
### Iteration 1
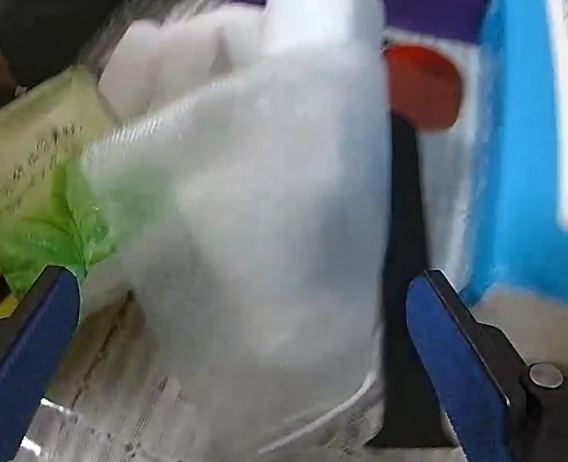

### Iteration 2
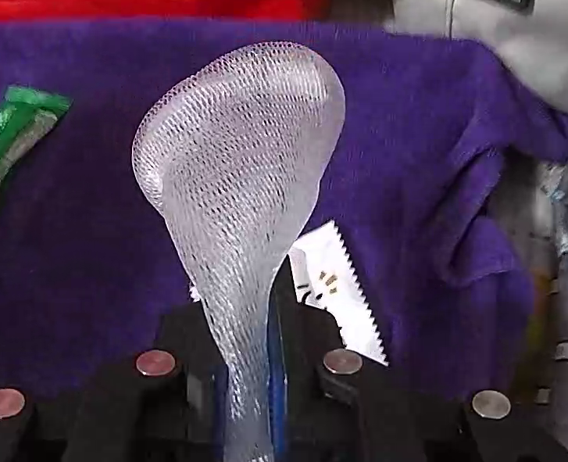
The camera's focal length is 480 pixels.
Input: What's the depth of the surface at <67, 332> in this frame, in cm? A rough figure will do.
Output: Looks like 19 centimeters.
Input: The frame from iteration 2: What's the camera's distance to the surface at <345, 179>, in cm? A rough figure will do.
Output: 20 centimeters, roughly.
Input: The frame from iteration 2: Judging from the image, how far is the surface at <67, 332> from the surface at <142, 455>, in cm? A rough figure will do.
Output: I'd say 14 centimeters.
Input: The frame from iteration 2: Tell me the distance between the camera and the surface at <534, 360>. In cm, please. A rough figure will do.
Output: Roughly 15 centimeters from the viewpoint.
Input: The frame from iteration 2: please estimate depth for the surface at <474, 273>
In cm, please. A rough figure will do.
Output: Approximately 15 centimeters.
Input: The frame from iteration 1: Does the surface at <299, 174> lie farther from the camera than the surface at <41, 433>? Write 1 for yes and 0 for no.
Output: 0
